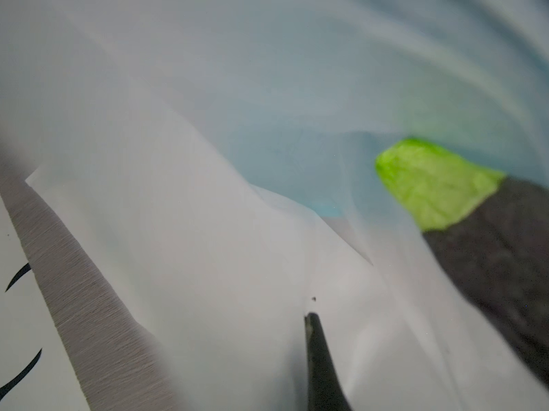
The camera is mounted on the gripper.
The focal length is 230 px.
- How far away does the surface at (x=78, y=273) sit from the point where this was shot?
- 14.1 inches
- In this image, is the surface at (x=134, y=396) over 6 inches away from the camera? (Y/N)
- Y
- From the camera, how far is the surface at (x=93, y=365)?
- 14.0 inches
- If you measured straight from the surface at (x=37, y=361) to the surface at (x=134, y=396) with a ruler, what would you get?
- 6.7 inches
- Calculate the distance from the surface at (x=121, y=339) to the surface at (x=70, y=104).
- 12.3 inches
